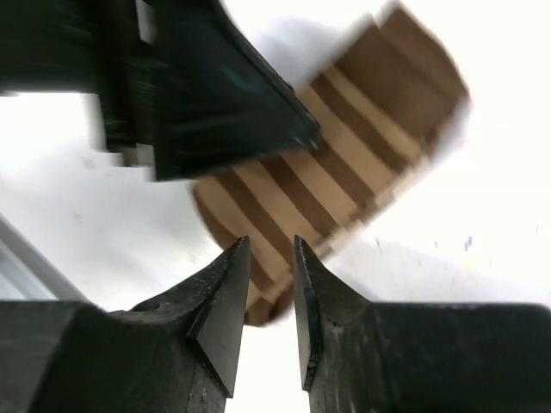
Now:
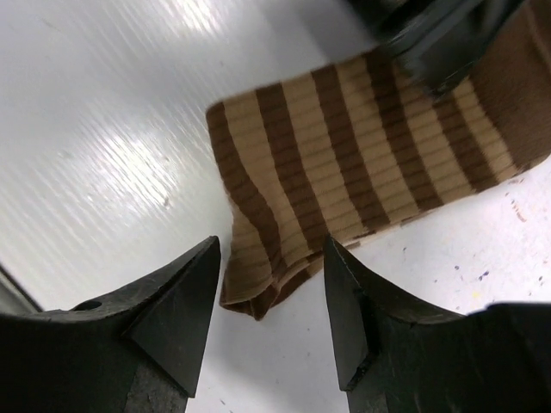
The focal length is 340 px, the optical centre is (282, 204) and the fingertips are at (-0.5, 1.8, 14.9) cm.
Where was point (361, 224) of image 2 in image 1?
[315, 232]
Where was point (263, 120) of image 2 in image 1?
[227, 192]
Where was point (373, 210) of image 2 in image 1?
[320, 216]
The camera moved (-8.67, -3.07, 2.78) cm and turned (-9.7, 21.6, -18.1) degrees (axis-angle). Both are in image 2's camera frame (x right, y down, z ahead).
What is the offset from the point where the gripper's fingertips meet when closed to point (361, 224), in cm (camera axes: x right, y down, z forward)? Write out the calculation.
Same point in image 1: (315, 232)
Lens distortion: small
Without the rotation = (315, 232) rotated by (9.7, -21.6, 18.1) degrees = (185, 163)
Disparity in x = 185 − 361 = -176 px
Pixels from centre = 185 − 282 = -97 px
Depth = (focal length × move right − pixels from centre × move ahead) / disparity = (340 × (-8.67) − (-97) × 2.78) / (-176) = (-2947.8 − (-269.66)) / (-176) = -2678.14 / (-176) = 15.2 cm
Right of the camera = (x − centre x) × depth / focal length = (361 − 282) × 15.2 / 340 = 3.5 cm
Down from the camera = (y − centre y) × depth / focal length = (224 − 204) × 15.2 / 340 = 0.9 cm
From the fingertips = (right, down, depth) − fingertips = (3.5, 0.9, 15.2) − (-0.5, 1.8, 14.9) = (4.0, -0.9, 0.3) cm
Between the fingers? maybe
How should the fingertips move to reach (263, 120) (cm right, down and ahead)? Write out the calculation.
Same point in image 1: (227, 192)
Lens distortion: small
Without the rotation = (227, 192) rotated by (9.7, -21.6, 18.1) degrees = (96, 85)
Disparity in x = 96 − 263 = -167 px
Pixels from centre = 96 − 282 = -186 px
Depth = (focal length × move right − pixels from centre × move ahead) / disparity = (340 × (-8.67) − (-186) × 2.78) / (-167) = (-2947.8 − (-517.08)) / (-167) = -2430.72 / (-167) = 14.6 cm
Right of the camera = (x − centre x) × depth / focal length = (263 − 282) × 14.6 / 340 = -0.8 cm
Down from the camera = (y − centre y) × depth / focal length = (120 − 204) × 14.6 / 340 = -3.6 cm
From the fingertips = (right, down, depth) − fingertips = (-0.8, -3.6, 14.6) − (-0.5, 1.8, 14.9) = (-0.3, -5.4, -0.3) cm
Between the fingers? no
